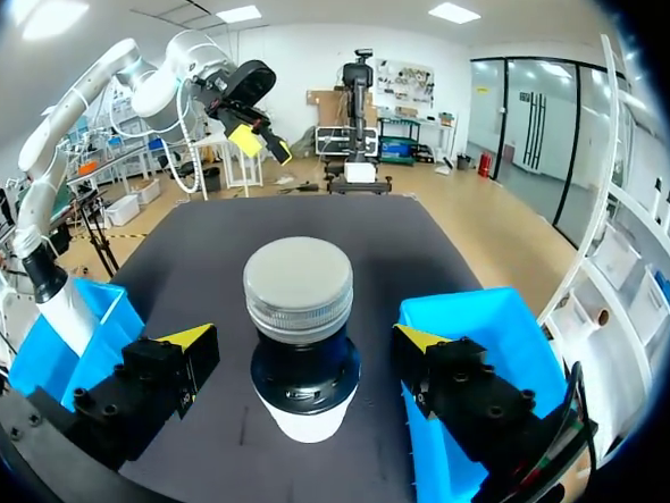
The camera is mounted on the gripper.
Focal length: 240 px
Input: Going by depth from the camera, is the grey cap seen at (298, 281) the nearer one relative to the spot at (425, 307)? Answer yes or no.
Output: yes
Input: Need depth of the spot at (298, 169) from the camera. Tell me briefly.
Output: 322.3 centimeters.
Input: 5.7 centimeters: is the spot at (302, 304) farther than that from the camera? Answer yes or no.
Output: yes
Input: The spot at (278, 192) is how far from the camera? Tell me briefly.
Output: About 257.3 centimeters from the camera.
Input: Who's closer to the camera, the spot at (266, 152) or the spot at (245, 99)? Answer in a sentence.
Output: Pretty sure it's the spot at (245, 99).
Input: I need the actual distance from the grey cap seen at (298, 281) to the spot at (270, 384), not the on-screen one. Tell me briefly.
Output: Roughly 6.4 centimeters.
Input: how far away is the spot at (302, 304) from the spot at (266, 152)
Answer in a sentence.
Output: I'd say 411.0 centimeters.
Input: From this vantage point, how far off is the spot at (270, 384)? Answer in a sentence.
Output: I'd say 10.3 centimeters.
